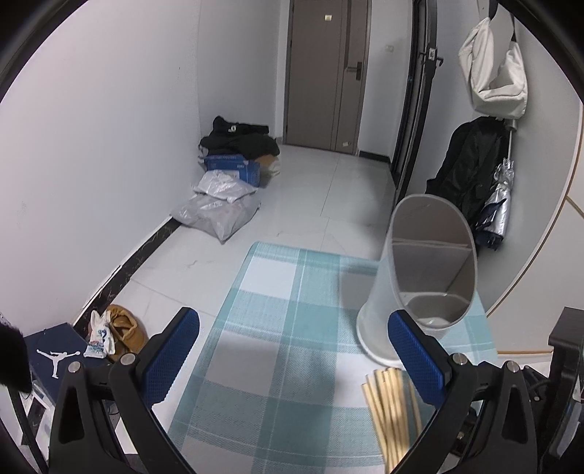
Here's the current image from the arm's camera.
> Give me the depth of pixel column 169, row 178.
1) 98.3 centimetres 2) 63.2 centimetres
1) 98.3 centimetres
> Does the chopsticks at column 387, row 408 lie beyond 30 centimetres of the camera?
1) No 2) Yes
1) No
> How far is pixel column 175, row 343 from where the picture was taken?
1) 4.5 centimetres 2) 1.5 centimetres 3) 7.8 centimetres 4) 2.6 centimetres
3) 7.8 centimetres
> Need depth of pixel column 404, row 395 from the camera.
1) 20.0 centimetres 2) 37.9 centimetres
1) 20.0 centimetres
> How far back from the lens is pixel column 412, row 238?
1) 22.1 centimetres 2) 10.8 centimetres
1) 22.1 centimetres
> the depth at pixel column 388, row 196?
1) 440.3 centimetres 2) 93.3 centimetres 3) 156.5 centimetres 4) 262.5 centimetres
3) 156.5 centimetres
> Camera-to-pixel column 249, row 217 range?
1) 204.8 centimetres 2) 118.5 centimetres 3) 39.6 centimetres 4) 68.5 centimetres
2) 118.5 centimetres
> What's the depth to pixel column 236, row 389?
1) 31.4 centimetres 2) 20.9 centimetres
2) 20.9 centimetres
